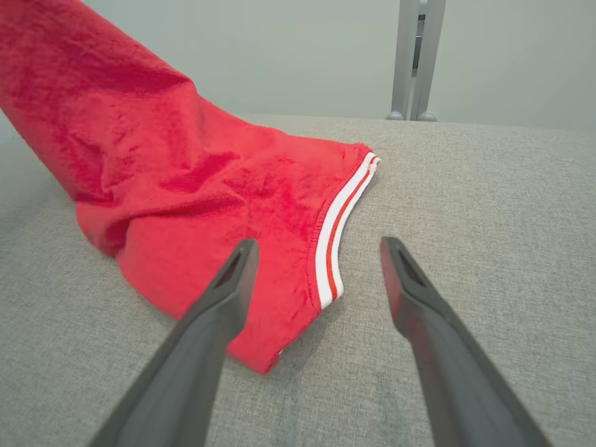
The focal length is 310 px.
For this photo, is the spot at (x=1, y=362) or the spot at (x=549, y=382) closer to the camera?
the spot at (x=549, y=382)
camera to the spot at (x=492, y=228) distance pls
A rough figure will do.
~9 inches
Is the camera more than 60 inches away from the spot at (x=254, y=75)?
no
Of the spot at (x=553, y=295) and the spot at (x=478, y=391), which lies nearer to the camera?
the spot at (x=478, y=391)
What's the spatial distance between the spot at (x=254, y=75) and the spot at (x=478, y=391)? A rough figure will do.
~31 inches
What's the spatial distance between the spot at (x=1, y=362) and the spot at (x=549, y=382)? A rough figure will do.
~13 inches
